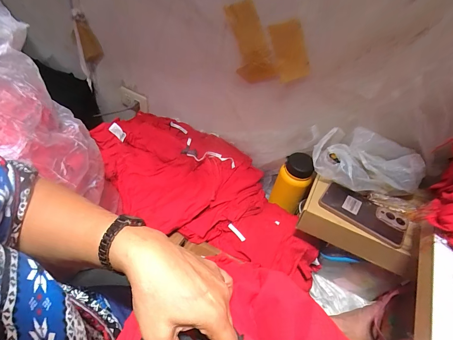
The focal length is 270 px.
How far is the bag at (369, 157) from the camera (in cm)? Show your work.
Opposite edges: (315, 144), (418, 187)
Real size ≈ 22.6 cm
Size in pixels = √((418 − 315)² + (187 − 144)²) = 112 px
Depth = focal length × real size ÷ size in pixels = 270 × 22.6 ÷ 112 = 54.5 cm
